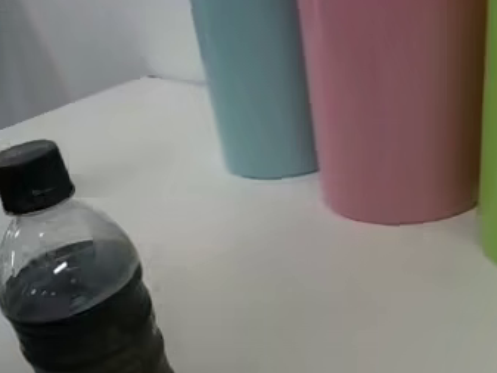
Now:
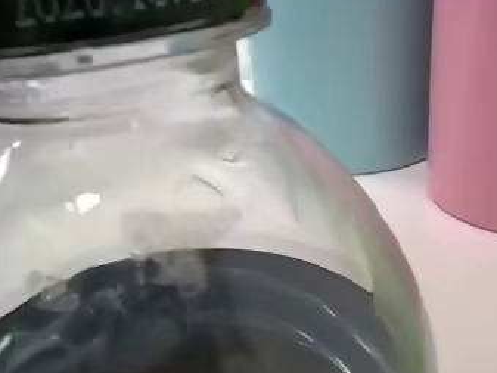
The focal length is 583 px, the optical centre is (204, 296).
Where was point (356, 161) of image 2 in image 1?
[280, 167]
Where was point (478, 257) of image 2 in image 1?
[332, 234]
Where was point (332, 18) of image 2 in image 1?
[253, 75]
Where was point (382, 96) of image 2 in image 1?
[293, 124]
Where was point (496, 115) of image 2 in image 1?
[339, 144]
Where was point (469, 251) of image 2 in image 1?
[329, 230]
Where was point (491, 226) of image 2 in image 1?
[348, 213]
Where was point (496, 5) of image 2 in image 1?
[327, 80]
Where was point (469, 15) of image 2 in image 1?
[317, 84]
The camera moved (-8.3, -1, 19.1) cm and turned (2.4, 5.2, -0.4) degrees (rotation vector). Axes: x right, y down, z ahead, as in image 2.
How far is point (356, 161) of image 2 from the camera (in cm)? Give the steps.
Same point in image 1: (280, 167)
Lens distortion: small
Without the rotation = (280, 167) rotated by (-2.4, -5.2, 0.4) degrees = (227, 194)
Shift in x = 227 - 356 = -129 px
Pixels from centre = 227 - 204 = 23 px
Depth = (focal length * move right - pixels from centre * move ahead) / shift = (583 * (-8.3) - 23 * 19.1) / (-129) = (-4838.9 - 439.3) / (-129) = -5278.2 / (-129) = 40.9 cm
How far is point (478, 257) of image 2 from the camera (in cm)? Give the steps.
Same point in image 1: (332, 234)
Lens distortion: small
Without the rotation = (332, 234) rotated by (-2.4, -5.2, 0.4) degrees = (277, 260)
Shift in x = 277 - 478 = -201 px
Pixels from centre = 277 - 204 = 73 px
Depth = (focal length * move right - pixels from centre * move ahead) / shift = (583 * (-8.3) - 73 * 19.1) / (-201) = (-4838.9 - 1394.3) / (-201) = -6233.2 / (-201) = 31.0 cm
